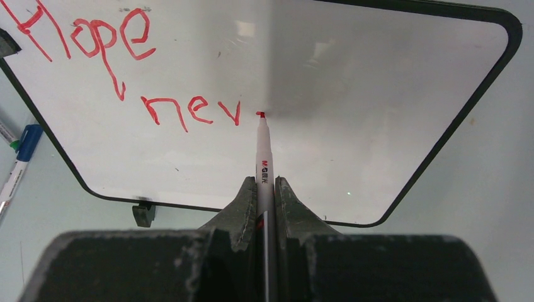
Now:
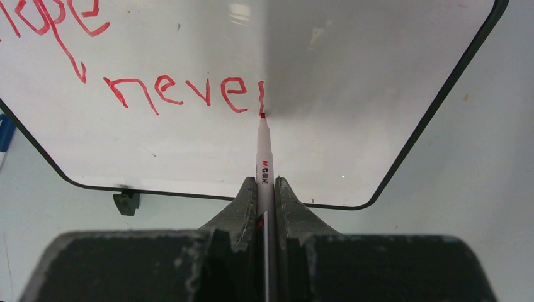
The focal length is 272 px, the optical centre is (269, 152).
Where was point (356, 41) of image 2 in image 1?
[380, 73]
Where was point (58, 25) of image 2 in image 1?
[107, 49]
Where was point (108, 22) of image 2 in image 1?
[154, 48]
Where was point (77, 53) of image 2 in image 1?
[120, 74]
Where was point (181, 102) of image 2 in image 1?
[211, 121]
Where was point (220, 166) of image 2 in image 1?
[239, 182]
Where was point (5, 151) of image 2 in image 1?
[27, 160]
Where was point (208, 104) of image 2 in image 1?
[236, 124]
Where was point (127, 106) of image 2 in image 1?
[159, 122]
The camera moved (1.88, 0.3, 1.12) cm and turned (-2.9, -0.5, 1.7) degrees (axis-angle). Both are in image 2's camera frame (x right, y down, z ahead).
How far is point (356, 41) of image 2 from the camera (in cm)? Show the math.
Same point in image 1: (380, 73)
Lens distortion: small
With the camera's turn undone = (380, 73) rotated by (2.9, 0.5, -1.7) degrees = (382, 54)
Disparity in x = 382 − 356 = 26 px
Pixels from centre = 382 − 269 = 113 px
Depth = (focal length × move right − pixels from centre × move ahead) ÷ disparity = (272 × 1.88 − 113 × 1.12) ÷ 26 = (511.36 − 126.56) ÷ 26 = 384.8 ÷ 26 = 14.8 cm
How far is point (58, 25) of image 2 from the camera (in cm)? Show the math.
Same point in image 1: (107, 49)
Lens distortion: small
With the camera's turn undone = (107, 49) rotated by (2.9, 0.5, -1.7) degrees = (104, 38)
Disparity in x = 104 − 58 = 46 px
Pixels from centre = 104 − 269 = -165 px
Depth = (focal length × move right − pixels from centre × move ahead) ÷ disparity = (272 × 1.88 − (-165) × 1.12) ÷ 46 = (511.36 − (-184.8)) ÷ 46 = 696.16 ÷ 46 = 15.1 cm
